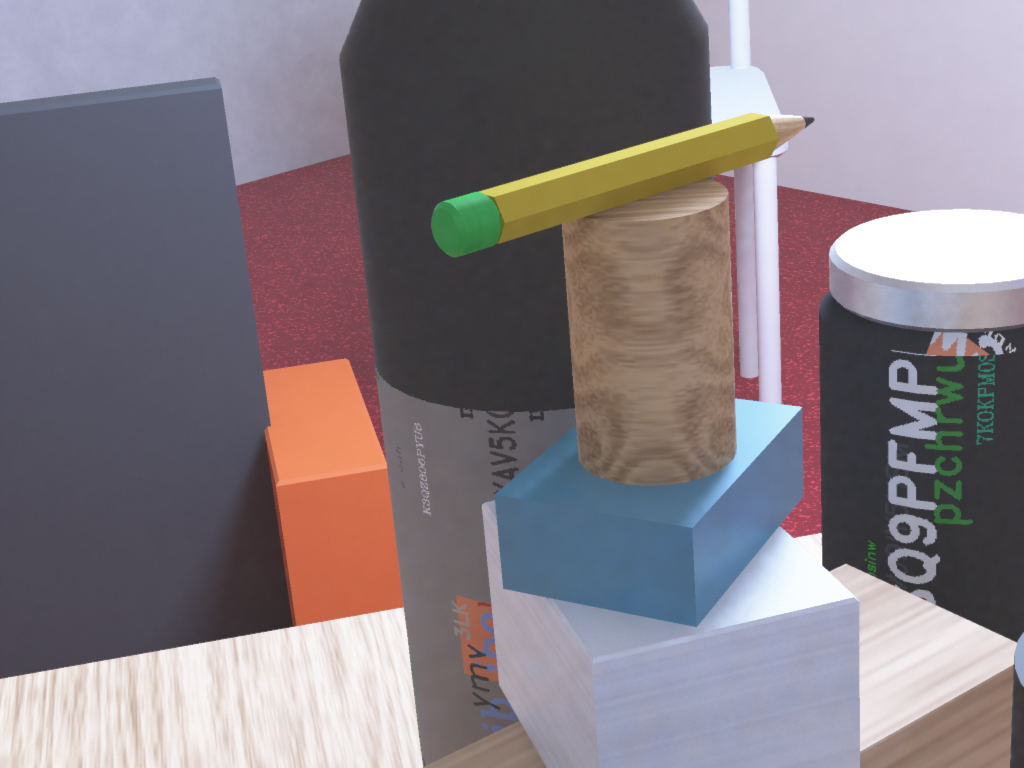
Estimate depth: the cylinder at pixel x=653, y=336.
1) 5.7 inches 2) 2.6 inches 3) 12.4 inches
3
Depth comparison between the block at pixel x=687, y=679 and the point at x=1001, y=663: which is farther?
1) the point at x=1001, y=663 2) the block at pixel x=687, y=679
1
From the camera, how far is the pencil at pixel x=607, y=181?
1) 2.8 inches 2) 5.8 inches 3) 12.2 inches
3
